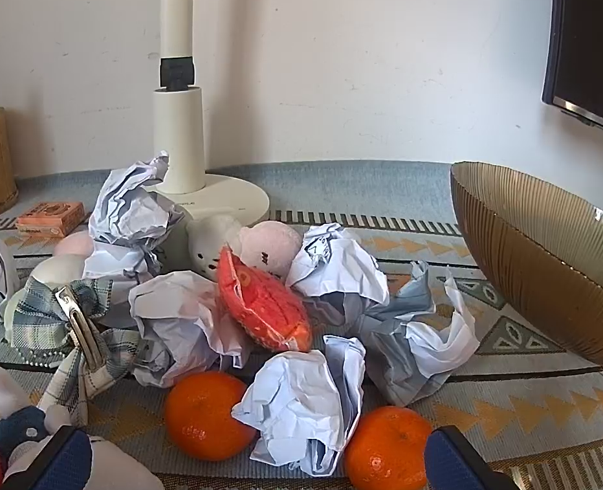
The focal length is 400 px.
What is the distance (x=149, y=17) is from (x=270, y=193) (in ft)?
0.79

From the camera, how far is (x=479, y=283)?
1.011 ft

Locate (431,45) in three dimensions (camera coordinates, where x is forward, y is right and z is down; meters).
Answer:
(0.397, 0.150, -0.229)

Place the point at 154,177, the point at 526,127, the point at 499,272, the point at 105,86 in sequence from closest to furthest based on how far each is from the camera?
1. the point at 154,177
2. the point at 499,272
3. the point at 105,86
4. the point at 526,127

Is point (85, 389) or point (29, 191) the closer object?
point (85, 389)

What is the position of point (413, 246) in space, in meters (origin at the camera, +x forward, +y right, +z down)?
(0.353, 0.101, -0.001)

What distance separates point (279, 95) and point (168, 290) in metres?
0.31

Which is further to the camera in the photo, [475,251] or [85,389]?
[475,251]

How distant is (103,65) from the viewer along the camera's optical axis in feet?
1.23

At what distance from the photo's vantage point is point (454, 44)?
395 millimetres

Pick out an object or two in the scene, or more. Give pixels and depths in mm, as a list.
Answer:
- paper wad (303, 406): 124 mm
- ribbed golden bowl (568, 270): 175 mm

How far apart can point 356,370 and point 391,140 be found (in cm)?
35.7

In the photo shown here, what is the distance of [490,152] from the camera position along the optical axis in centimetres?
45.8

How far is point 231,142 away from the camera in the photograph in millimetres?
434

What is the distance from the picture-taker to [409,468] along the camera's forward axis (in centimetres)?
12.9

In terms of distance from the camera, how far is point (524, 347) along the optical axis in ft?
0.79

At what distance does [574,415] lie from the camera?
0.19m

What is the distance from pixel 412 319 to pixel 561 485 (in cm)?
12.6
